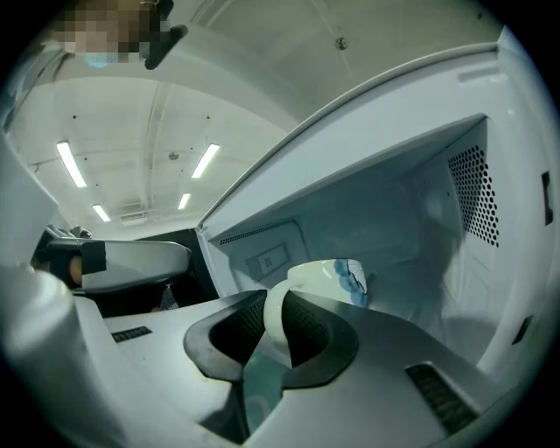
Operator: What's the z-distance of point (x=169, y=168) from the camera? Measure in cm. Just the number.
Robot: 265.8
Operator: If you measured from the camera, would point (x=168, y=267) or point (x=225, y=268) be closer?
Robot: point (x=168, y=267)
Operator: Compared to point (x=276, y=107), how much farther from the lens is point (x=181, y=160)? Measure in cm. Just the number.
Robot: 156.9
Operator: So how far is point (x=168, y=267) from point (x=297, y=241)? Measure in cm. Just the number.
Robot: 32.6
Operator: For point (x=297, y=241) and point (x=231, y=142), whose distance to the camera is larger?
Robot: point (x=231, y=142)
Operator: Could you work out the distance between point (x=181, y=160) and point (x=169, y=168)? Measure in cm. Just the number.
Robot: 41.2
